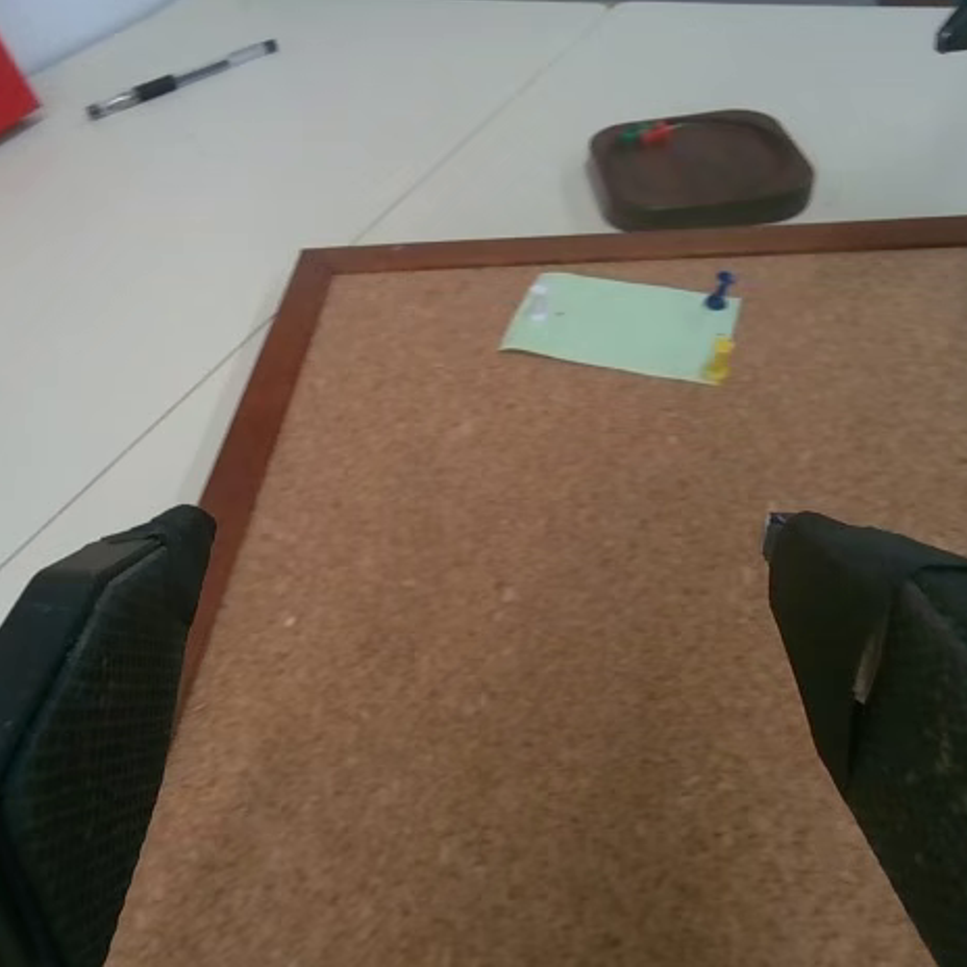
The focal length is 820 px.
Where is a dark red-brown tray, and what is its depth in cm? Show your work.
Pixel: (705, 171)
Endpoints: (595, 175), (810, 164)
Apparent size = √((810 - 595)² + (175 - 164)²) = 215 px
Actual size ≈ 9.0 cm
Distance = focal length × actual size / apparent size = 820 × 9.0 / 215 = 34.3 cm
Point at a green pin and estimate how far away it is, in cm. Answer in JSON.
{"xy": [634, 134], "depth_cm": 38.4}
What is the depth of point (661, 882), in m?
0.164
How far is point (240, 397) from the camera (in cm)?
30.7
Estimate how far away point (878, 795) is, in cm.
7.5
